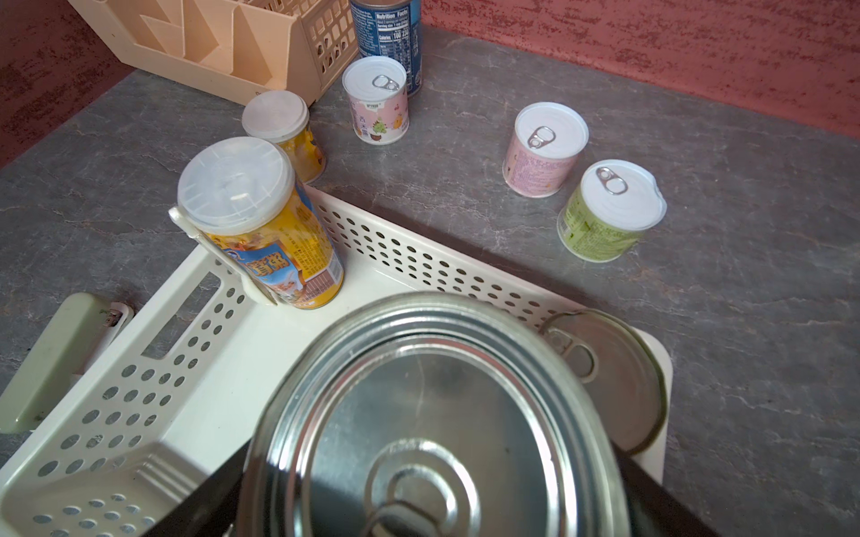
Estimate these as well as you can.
Operator: Does the width of the pink tin seen at 551,131 exceed 10cm? Return a boolean.
Robot: false
Operator: At what distance from the camera does the pink tin seen at 551,131 appear? Use cm. Number only.
Robot: 31.5
Operator: Tell me how far into the scene the basket seen at 237,49 sits, measured from the camera. Use cm. Number only.
Robot: 38.1
